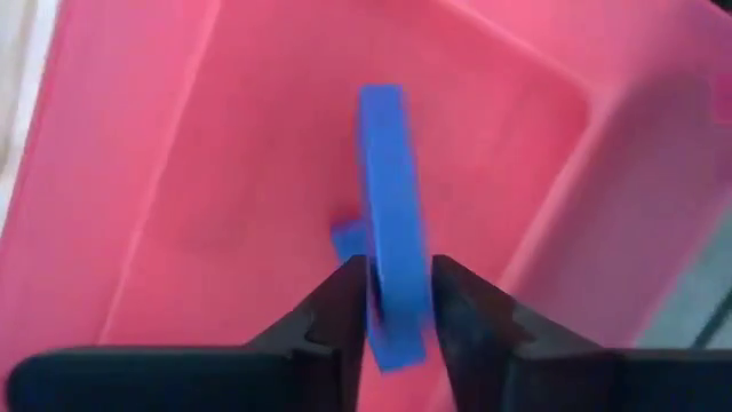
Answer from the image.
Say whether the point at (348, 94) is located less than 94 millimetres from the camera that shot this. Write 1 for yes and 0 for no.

0

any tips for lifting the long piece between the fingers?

Close gently on both sides and lift straight up so it doesn't drag the other piece next to it.

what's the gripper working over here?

It's over a pinkish-red tray or bin with raised sides.

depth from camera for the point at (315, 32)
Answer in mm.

Estimated at 150 millimetres.

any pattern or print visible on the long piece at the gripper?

No, it looks plain with no visible print, though the photo is blurry.

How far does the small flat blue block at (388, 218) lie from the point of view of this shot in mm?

It's roughly 94 millimetres from the lens.

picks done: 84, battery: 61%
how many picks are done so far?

84 picks are done so far.

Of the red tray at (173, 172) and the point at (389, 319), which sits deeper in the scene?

I think the red tray at (173, 172).

